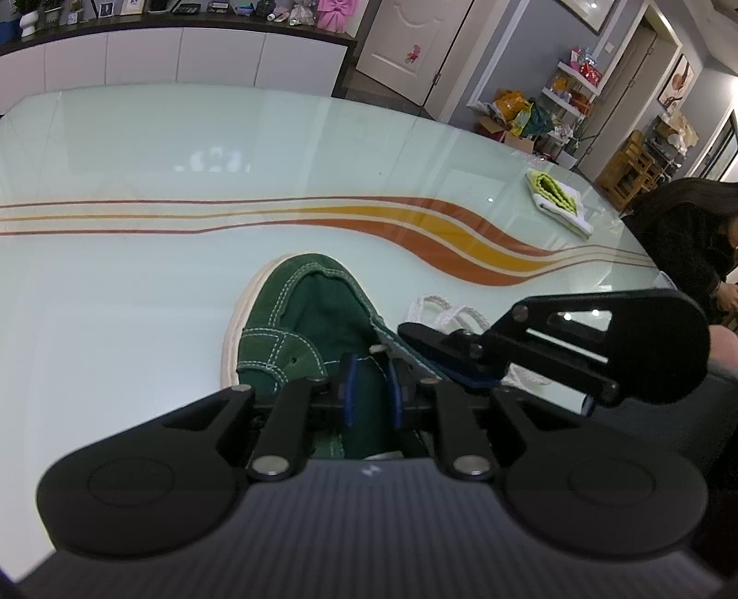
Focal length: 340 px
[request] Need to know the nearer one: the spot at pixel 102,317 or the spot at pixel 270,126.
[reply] the spot at pixel 102,317
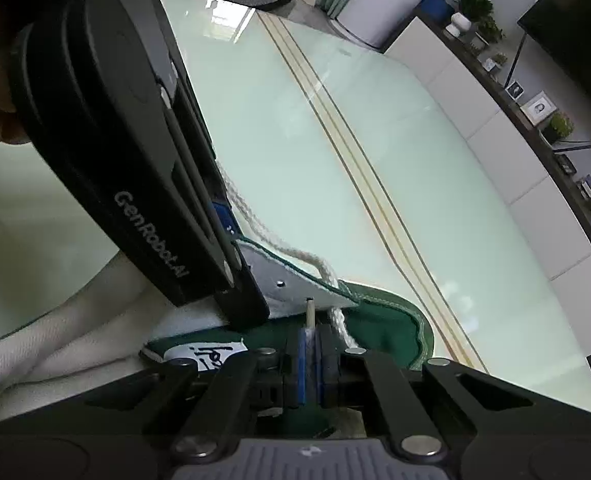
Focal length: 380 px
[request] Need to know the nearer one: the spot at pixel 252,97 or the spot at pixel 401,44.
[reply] the spot at pixel 252,97
